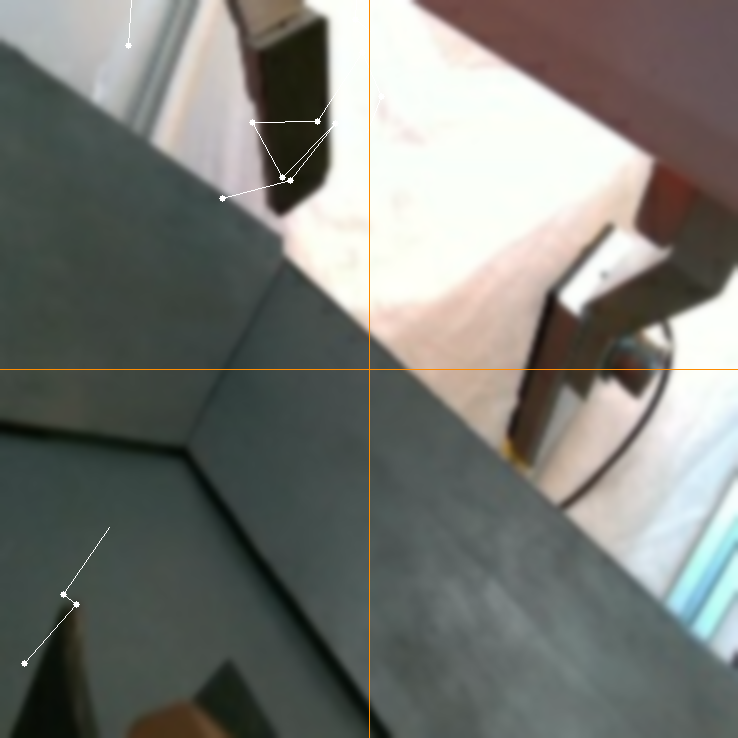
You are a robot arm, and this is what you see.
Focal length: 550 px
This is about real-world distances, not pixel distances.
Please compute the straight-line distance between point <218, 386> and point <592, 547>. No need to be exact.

347 mm

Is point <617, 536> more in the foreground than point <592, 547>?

Nope

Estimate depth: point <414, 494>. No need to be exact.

454 mm

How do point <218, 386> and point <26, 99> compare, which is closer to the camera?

Point <26, 99>

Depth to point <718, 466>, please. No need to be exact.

479 mm

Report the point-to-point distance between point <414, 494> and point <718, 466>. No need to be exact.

273 mm

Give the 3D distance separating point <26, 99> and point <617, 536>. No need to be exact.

561 mm

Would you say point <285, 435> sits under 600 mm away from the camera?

Yep

